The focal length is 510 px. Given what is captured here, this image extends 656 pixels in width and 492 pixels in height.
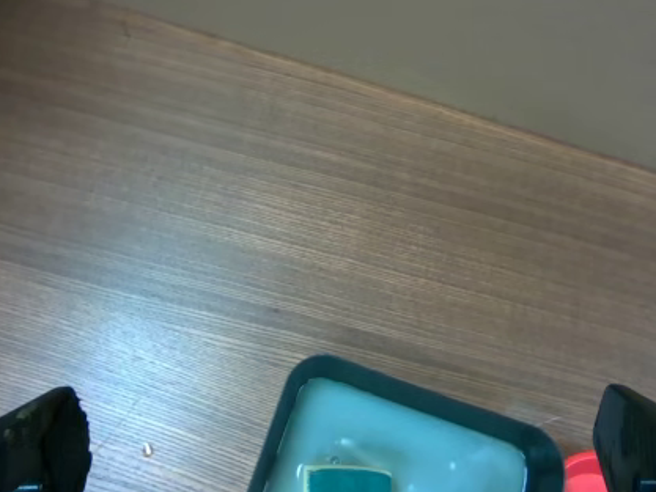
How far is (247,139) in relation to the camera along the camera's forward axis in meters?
0.458

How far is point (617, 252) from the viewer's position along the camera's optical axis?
0.431m

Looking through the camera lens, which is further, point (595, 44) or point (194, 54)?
point (194, 54)

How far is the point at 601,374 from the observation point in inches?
15.27

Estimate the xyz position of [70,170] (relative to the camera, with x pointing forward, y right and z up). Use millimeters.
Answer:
(435, -218, 64)

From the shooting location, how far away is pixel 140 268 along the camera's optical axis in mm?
403

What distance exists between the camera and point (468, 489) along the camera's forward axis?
347mm

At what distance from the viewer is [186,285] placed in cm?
39.9

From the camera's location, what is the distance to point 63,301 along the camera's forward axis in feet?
1.274

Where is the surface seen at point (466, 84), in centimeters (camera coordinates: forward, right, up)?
(45.8, 12.6, 14.8)

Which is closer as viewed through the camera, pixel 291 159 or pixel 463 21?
pixel 463 21

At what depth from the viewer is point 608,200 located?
1.484ft

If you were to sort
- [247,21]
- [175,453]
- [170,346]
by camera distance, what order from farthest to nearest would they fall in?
[247,21] → [170,346] → [175,453]

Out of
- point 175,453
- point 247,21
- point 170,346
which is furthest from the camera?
point 247,21

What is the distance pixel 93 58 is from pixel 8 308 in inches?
9.73

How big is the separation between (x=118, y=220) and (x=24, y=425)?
364mm

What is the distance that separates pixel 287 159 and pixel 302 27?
12.5 centimetres

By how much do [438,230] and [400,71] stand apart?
15.7 centimetres

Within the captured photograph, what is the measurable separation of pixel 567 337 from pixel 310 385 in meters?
0.205

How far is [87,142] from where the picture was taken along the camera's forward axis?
1.467ft

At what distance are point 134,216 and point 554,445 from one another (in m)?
0.355

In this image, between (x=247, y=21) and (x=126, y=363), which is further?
(x=247, y=21)

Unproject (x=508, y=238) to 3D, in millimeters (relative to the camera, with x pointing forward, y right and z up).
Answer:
(431, 154, 7)
